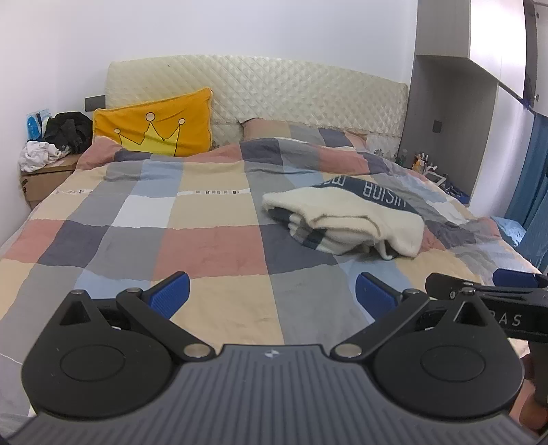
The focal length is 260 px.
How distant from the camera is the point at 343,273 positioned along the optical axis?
0.550 metres

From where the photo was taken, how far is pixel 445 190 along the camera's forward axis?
55.01 inches

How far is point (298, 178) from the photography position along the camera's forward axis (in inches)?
40.71

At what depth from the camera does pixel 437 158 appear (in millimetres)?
1653

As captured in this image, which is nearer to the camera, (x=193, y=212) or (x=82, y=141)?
(x=193, y=212)

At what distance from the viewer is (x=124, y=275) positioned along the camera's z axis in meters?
0.477

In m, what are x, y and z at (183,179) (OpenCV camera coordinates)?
(-0.341, -0.136, 0.925)

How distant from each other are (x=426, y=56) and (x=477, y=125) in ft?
1.848

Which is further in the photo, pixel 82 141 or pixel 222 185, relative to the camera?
pixel 82 141

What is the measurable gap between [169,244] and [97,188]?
1.617 feet

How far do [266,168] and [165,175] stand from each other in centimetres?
41.0

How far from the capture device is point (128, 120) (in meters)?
1.092

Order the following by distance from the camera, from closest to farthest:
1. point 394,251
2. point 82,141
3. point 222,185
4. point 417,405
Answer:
point 417,405 < point 394,251 < point 222,185 < point 82,141

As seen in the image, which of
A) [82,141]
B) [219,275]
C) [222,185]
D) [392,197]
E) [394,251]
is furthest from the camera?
[82,141]

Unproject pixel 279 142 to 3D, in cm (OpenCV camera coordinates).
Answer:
(2.4, -32.8, 112.8)

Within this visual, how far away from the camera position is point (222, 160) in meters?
1.078

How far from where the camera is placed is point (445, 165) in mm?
1580

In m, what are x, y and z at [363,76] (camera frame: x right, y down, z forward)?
(0.531, -0.831, 1.313)

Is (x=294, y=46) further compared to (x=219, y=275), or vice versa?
(x=294, y=46)

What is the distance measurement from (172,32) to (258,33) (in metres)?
0.492

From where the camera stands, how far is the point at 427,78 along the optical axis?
136.7cm

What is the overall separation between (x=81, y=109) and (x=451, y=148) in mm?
2534

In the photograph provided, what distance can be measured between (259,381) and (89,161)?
1238 mm
